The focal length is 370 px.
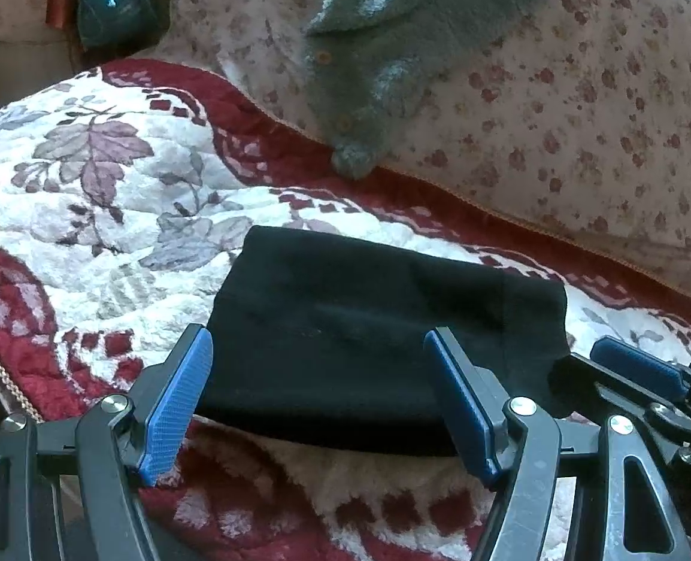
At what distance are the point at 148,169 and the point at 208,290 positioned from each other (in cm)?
19.3

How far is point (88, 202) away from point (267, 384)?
301mm

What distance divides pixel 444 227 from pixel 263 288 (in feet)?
0.957

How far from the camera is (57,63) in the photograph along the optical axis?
0.761 meters

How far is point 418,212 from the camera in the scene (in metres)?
0.458

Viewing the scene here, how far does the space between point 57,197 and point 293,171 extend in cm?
32.2

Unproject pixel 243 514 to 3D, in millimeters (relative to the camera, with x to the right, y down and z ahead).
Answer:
(-58, 144, 185)

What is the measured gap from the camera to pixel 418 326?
0.236 metres

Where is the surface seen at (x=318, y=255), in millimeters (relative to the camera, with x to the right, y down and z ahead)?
(-19, -17, 256)

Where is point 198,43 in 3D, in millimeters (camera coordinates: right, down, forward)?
(-292, -475, 589)

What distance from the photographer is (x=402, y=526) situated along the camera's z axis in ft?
0.624

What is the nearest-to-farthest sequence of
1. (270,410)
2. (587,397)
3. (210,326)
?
(587,397), (270,410), (210,326)

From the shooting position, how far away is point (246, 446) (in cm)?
21.4

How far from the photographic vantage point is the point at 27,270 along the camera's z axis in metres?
0.260

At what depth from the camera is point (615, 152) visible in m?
0.420

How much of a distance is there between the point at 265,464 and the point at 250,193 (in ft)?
1.170

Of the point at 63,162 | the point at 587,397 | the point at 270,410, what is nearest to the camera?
the point at 587,397

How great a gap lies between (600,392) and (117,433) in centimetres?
14.3

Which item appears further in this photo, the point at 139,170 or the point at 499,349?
the point at 139,170

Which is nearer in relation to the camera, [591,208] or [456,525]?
[456,525]

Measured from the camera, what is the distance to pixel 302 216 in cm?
42.5

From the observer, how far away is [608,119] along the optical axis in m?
0.417

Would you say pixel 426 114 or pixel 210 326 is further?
pixel 426 114
